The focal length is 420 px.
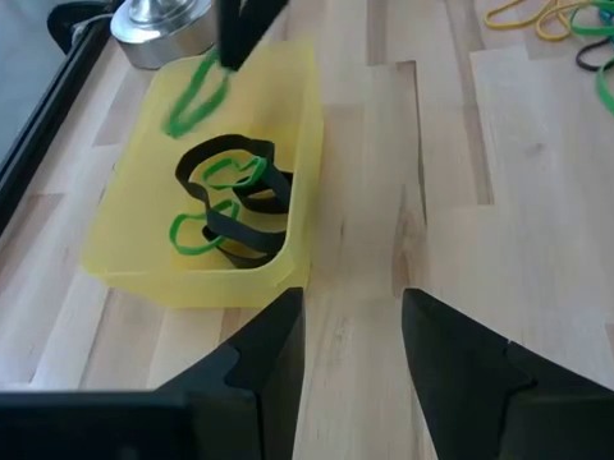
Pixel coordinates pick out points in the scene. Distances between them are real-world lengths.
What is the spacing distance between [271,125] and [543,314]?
9.63 inches

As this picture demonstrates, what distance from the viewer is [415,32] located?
0.37m

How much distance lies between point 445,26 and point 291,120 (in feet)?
0.54

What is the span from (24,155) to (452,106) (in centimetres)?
39.0

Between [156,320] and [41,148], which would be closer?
[156,320]

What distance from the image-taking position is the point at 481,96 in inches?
12.36

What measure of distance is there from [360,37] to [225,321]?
28.6 cm

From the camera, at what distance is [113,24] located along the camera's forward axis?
447 mm

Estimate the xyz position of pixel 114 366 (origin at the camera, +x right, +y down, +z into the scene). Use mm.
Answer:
(-125, 89, 271)

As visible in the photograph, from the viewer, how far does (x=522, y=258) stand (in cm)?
24.1

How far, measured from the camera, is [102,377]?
0.27 meters

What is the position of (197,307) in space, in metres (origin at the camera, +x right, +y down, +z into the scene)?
(-0.072, 0.051, 0.274)

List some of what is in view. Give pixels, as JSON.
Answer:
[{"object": "shallow square yellow plastic bin", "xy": [293, 152]}]

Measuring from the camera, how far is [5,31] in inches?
105.53

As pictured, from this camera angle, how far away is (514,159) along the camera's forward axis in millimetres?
277

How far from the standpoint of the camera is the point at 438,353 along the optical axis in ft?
0.26

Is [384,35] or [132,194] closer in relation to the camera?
[132,194]

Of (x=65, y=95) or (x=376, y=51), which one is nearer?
(x=376, y=51)
